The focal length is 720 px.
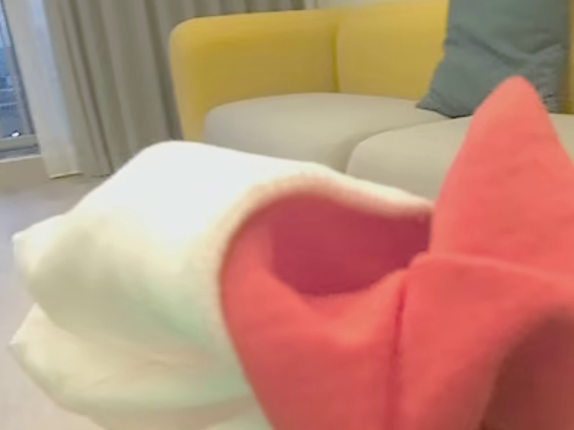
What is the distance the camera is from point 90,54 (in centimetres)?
366.6

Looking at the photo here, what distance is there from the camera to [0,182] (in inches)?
138.96

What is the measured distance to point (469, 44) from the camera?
200.0 cm

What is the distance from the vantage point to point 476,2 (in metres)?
2.014

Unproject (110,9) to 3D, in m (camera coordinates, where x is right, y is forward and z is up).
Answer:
(-0.821, 3.673, 0.958)

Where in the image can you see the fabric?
(539, 366)

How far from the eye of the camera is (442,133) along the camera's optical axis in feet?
5.413

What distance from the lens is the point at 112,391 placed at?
125mm

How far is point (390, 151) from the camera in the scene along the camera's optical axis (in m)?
1.698

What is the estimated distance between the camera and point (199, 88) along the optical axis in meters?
2.960
